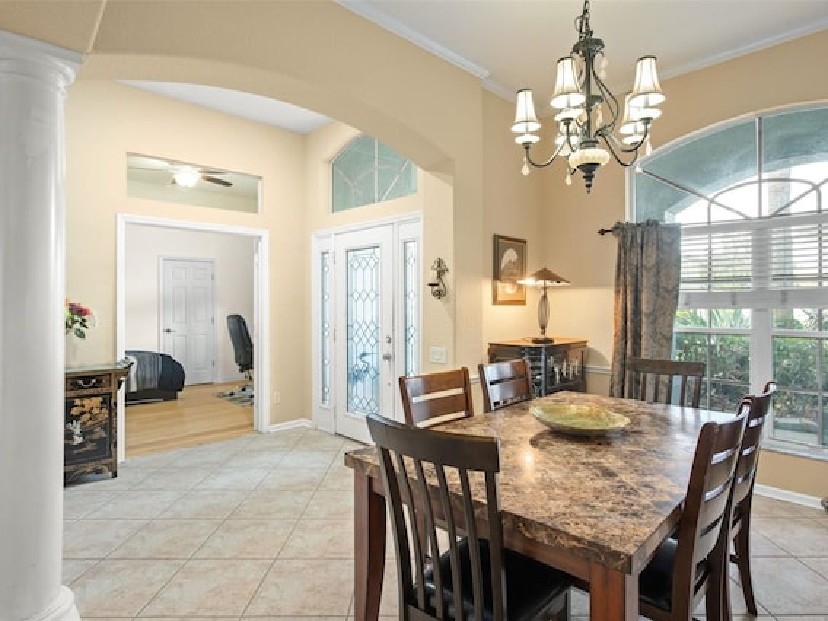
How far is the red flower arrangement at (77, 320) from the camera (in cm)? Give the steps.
Endpoints: (79, 302), (79, 339)
Physical span ≈ 27.8 cm
Span in pixels = 339 - 302 = 37 px
Focal length ≈ 460 px
Depth = focal length × physical span / span in pixels = 460 × 27.8 / 37 = 345.6 cm
